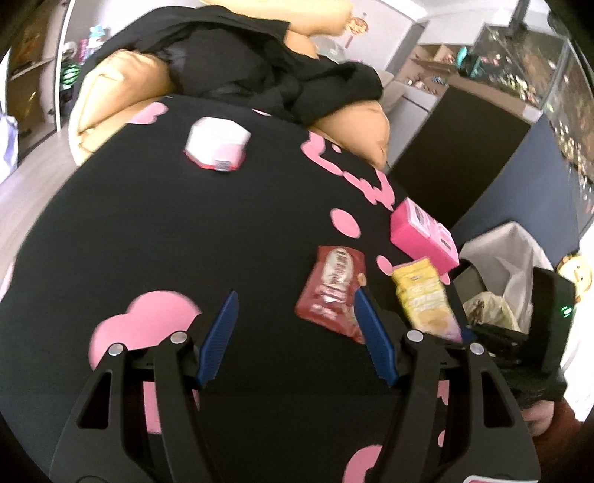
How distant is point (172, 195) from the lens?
0.175m

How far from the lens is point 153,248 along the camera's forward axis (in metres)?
0.139

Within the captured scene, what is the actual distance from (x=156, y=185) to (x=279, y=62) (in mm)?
496

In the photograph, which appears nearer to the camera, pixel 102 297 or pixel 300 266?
pixel 102 297

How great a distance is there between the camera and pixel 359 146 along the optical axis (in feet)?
1.510

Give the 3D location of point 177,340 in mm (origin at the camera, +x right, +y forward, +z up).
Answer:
(-44, 71, -38)

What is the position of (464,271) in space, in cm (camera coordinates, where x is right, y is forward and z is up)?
(50.9, 54.1, -10.0)

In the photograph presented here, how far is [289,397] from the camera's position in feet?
0.384

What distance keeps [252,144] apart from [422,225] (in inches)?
9.96

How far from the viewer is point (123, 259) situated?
122mm

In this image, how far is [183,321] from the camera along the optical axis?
12.0 centimetres

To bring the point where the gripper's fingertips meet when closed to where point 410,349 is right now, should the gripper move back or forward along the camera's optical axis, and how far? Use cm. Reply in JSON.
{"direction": "back", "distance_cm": 6.6}

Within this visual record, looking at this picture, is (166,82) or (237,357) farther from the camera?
(166,82)

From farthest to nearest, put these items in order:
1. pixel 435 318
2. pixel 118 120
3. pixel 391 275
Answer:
pixel 118 120 → pixel 391 275 → pixel 435 318

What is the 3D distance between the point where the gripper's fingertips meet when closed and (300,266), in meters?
0.063

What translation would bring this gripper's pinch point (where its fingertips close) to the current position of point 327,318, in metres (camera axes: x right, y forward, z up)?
(0.025, 0.032, -0.026)

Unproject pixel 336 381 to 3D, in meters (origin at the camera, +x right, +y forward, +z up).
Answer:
(0.029, 0.137, -0.102)

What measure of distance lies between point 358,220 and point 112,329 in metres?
0.281

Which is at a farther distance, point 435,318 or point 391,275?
point 391,275

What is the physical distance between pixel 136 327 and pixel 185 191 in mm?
125

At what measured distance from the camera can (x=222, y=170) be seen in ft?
0.736

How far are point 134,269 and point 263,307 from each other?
9.3cm

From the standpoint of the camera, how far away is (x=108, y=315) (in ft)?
0.313

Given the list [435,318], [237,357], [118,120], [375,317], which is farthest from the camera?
[118,120]

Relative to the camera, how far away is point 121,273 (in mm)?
116

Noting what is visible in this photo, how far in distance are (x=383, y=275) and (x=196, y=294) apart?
193mm

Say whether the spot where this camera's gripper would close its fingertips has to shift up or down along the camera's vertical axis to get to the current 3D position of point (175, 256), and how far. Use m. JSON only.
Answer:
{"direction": "up", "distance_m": 0.021}
